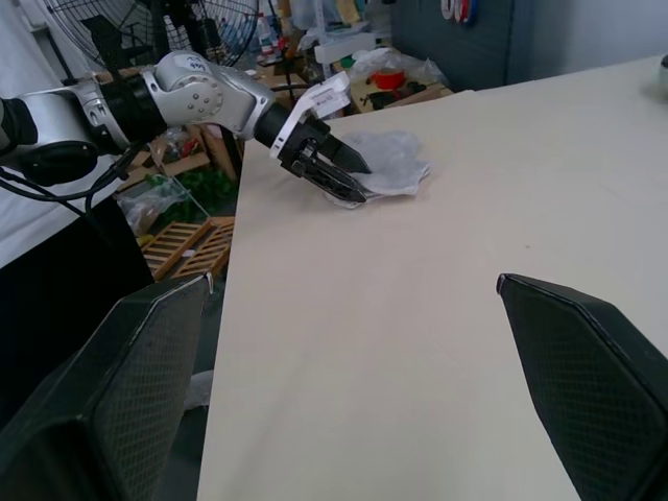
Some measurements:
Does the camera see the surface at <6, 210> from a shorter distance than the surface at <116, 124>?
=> no
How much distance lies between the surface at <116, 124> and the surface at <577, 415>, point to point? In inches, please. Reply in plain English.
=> About 15.3 in, straight-line.
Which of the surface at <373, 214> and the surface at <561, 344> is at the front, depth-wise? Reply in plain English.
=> Going with the surface at <561, 344>.
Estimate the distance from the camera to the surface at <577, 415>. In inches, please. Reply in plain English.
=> It's about 2.8 in away.
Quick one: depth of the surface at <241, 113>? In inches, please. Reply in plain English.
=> 16.0 in or so.
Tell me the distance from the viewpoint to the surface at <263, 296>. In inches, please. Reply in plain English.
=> It's roughly 13.8 in from the lens.
